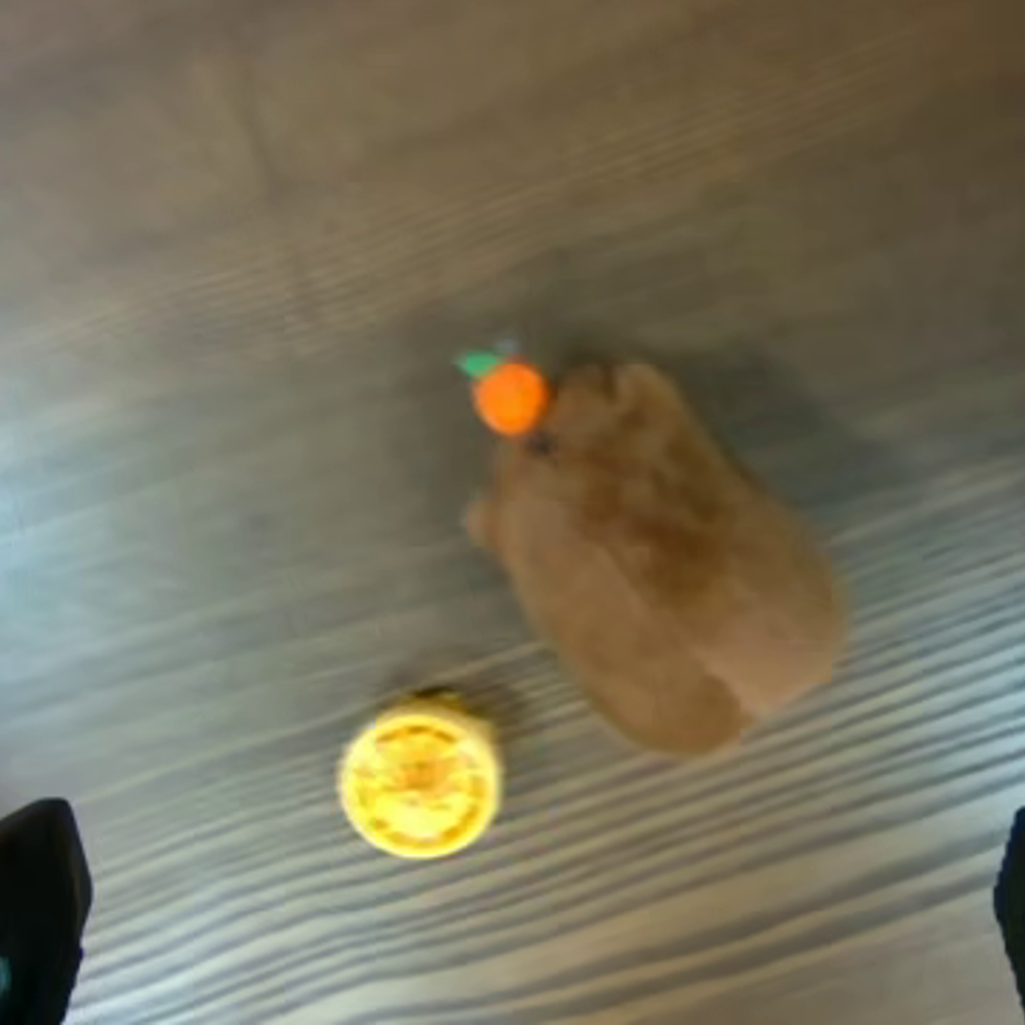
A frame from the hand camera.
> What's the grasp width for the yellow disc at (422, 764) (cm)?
Approximately 5.2 cm.
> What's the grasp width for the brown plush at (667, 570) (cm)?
Approximately 7.0 cm.
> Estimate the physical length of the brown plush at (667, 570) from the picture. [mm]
Approximately 99 mm.
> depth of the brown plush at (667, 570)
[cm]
Approximately 22.8 cm.
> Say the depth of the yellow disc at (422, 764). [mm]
Approximately 300 mm.
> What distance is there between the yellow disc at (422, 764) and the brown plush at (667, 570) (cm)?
Approximately 12.1 cm.
